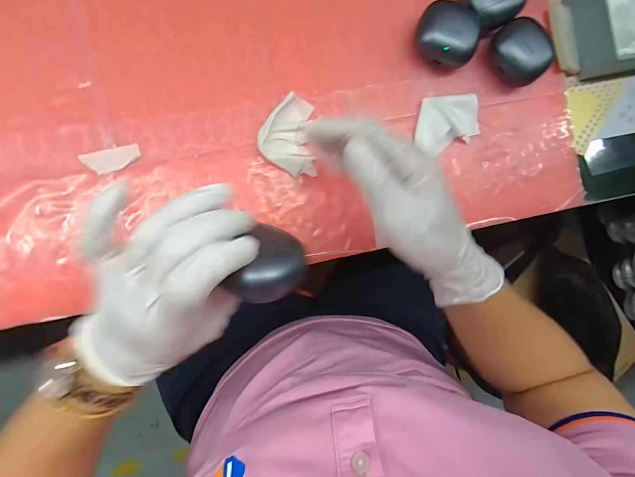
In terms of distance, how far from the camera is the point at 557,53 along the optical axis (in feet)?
1.066

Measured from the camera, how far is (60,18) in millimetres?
266

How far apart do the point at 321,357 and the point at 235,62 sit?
297 millimetres

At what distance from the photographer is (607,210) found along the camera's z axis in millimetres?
914

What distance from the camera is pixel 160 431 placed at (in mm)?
489

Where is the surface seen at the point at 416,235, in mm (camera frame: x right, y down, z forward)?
(61, -2, 196)

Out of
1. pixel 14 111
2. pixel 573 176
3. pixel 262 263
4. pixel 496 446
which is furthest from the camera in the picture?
pixel 573 176

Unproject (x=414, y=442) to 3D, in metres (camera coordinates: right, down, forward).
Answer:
(0.063, 0.133, 0.205)

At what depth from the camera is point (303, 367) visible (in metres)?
0.327

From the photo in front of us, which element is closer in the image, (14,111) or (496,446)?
(496,446)

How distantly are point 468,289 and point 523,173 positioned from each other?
0.575 feet

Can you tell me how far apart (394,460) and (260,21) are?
0.361 meters

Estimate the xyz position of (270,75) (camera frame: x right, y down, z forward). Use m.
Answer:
(-0.043, -0.147, 0.289)

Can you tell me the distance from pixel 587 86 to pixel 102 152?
487 millimetres

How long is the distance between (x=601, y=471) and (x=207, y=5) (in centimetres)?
43.2

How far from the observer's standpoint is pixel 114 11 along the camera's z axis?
27.2 cm

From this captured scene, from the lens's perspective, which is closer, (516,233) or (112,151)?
(112,151)

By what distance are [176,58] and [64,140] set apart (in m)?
0.117

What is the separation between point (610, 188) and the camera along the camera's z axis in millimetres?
363

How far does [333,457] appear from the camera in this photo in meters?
0.202

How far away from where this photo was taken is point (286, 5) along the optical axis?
28.7 cm

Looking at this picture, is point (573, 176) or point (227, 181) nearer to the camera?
point (227, 181)

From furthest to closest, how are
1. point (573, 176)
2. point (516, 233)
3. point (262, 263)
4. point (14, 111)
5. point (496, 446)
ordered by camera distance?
1. point (516, 233)
2. point (573, 176)
3. point (14, 111)
4. point (496, 446)
5. point (262, 263)
